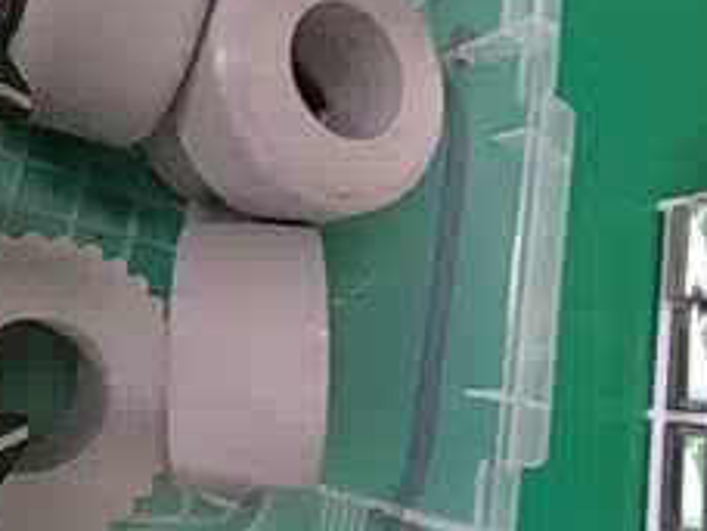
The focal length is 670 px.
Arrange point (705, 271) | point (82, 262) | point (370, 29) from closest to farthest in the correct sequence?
point (82, 262) → point (370, 29) → point (705, 271)

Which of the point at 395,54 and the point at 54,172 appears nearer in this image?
the point at 395,54

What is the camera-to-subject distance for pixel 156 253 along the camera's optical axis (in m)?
0.291

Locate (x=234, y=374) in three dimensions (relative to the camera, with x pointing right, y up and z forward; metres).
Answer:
(-0.037, -0.033, 0.204)

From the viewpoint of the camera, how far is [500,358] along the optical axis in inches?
8.81

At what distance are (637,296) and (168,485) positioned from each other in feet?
1.208

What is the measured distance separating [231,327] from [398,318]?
83mm

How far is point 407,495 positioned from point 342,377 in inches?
2.51

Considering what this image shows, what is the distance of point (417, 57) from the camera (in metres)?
0.254

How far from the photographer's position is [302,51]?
260 millimetres

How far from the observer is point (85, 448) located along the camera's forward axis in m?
0.215

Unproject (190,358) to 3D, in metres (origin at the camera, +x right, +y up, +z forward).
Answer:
(-0.050, -0.029, 0.204)

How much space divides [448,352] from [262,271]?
0.074 meters

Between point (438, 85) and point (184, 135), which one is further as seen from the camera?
point (438, 85)

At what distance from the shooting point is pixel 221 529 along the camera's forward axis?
0.286 metres

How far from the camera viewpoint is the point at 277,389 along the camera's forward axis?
20.6 centimetres

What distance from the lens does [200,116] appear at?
214mm

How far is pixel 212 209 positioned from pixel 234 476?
10.6 centimetres

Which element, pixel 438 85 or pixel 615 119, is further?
pixel 615 119

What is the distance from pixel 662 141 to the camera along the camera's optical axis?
543mm

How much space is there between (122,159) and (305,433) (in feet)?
0.494

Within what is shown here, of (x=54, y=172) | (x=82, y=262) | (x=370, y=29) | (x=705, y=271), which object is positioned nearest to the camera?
(x=82, y=262)

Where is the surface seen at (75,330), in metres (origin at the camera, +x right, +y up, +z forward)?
(-0.093, -0.022, 0.219)
